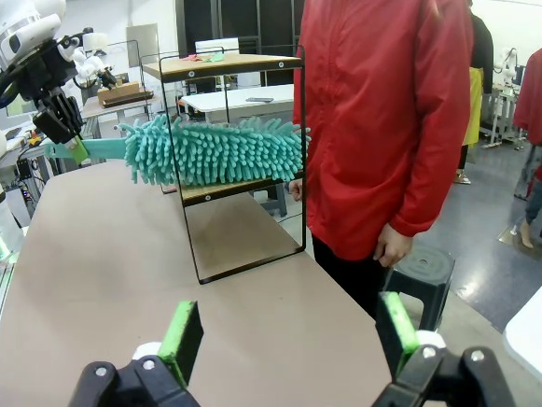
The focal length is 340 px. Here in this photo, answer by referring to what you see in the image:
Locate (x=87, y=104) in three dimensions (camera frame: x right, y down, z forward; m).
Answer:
(-1.587, -0.862, 2.515)

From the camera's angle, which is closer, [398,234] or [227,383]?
[227,383]

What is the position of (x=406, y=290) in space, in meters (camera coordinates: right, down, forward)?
(0.515, 0.332, 1.180)

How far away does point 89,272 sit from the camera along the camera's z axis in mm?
579

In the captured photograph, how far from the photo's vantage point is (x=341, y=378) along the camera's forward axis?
0.376 meters

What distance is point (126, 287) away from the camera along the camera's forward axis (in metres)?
0.542

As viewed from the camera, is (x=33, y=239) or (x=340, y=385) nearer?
(x=340, y=385)

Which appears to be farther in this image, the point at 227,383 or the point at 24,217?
the point at 24,217

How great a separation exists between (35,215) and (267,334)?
0.772 meters

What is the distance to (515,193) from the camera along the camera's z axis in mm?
2321

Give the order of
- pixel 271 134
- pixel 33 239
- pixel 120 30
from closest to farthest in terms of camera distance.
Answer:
pixel 271 134 < pixel 33 239 < pixel 120 30

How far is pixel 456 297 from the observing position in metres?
1.470

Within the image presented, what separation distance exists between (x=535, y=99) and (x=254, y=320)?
1962 millimetres

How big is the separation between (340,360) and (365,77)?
0.462 meters

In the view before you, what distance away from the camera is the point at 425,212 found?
563mm

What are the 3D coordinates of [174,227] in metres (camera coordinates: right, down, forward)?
(-0.211, 0.052, 0.717)

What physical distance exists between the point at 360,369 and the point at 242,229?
0.395 m

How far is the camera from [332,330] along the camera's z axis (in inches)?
17.63

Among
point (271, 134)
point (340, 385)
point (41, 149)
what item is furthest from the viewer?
point (41, 149)

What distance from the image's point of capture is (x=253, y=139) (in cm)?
51.2

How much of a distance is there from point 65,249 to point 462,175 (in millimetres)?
2969

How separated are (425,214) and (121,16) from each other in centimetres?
643.1

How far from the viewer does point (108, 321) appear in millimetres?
471
